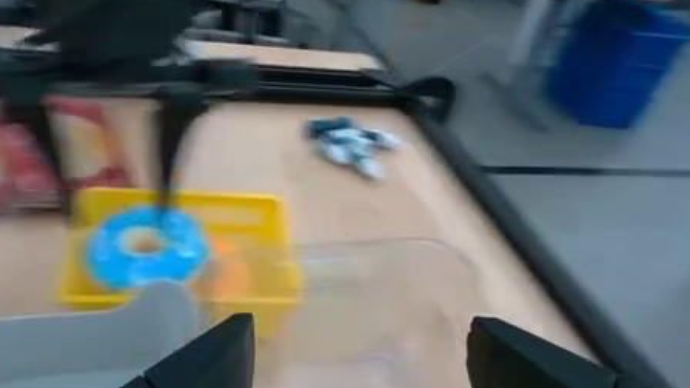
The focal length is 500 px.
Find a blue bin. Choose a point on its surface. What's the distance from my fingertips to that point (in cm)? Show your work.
Where the fingertips would meet: at (358, 331), depth ≈ 10.9 cm
Blue bin: at (621, 51), depth ≈ 258.5 cm
Ahead = object depth - fingertip depth = 258.5 - 10.9 = 247.6 cm
Right of the fingertips ≈ 162.3 cm
Down from the fingertips ≈ -104.7 cm
Total distance = √(ahead² + right² + down²) = √(247.6² + 162.3² + (-104.7)²) = 314.0 cm
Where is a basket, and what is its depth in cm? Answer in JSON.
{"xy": [241, 219], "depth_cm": 39.8}
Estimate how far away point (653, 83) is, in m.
2.77
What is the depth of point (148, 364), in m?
0.32
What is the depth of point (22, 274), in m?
0.37
